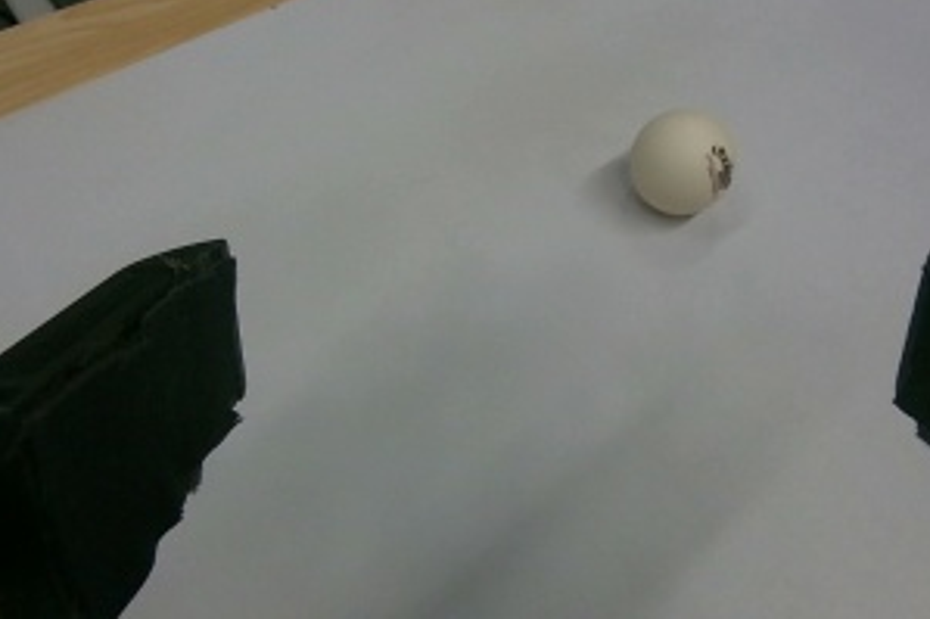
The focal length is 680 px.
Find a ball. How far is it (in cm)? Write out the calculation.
Pixel: (682, 163)
Edge pixels: (681, 110), (681, 216)
Size in the image = 216 - 110 = 106 px
Actual size ~ 3.9 cm
Distance from the camera = focal length * actual size / size in the image = 680 * 3.9 / 106 = 25.0 cm
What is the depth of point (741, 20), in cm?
35.4
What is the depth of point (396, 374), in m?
0.23
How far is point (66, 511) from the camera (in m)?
0.06
